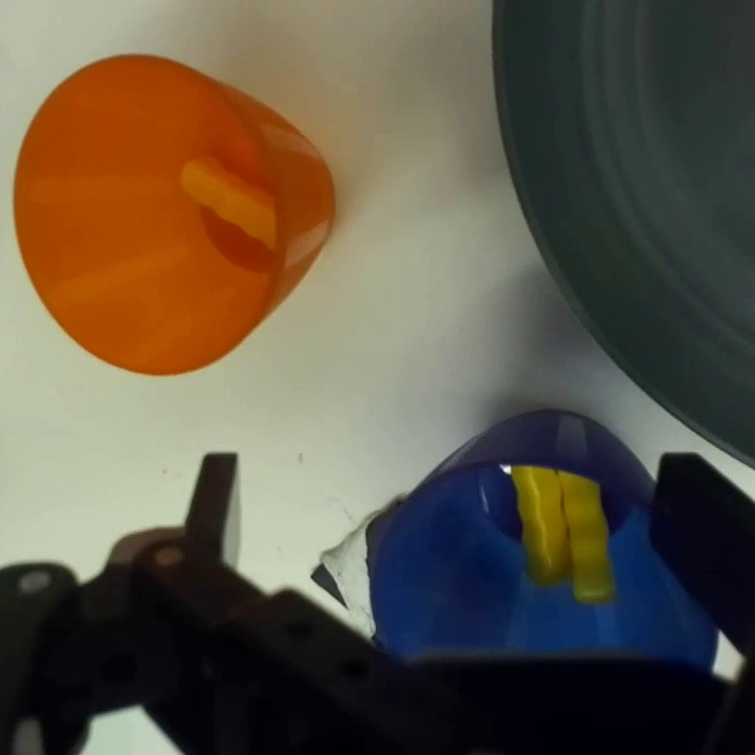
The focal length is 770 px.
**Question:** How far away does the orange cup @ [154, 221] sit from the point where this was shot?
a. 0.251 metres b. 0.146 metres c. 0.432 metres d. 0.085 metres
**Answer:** a

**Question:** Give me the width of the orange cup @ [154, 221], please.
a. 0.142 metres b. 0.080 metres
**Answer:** b

